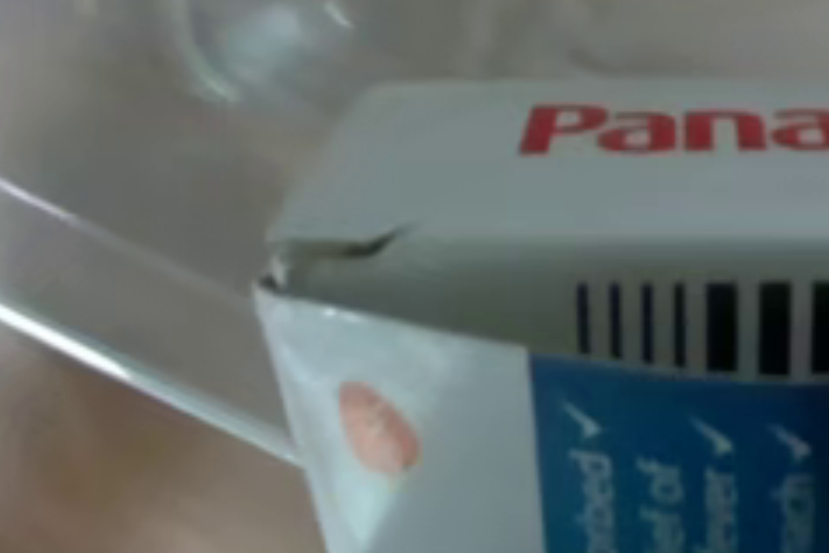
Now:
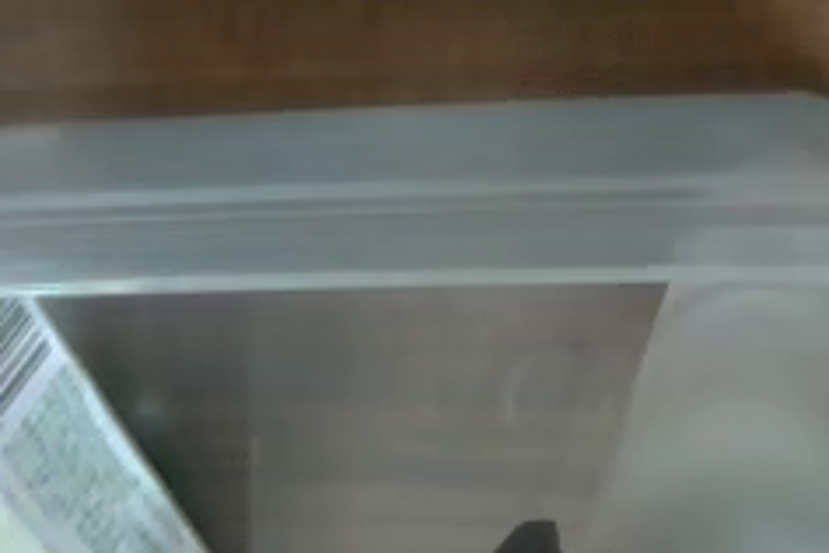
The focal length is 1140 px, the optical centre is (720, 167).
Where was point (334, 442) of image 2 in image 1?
hidden
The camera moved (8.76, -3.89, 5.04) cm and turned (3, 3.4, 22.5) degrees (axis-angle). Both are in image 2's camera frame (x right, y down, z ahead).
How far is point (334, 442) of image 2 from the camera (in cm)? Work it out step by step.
In image 1: hidden, so can't triangulate
Depth ≈ 23.0 cm
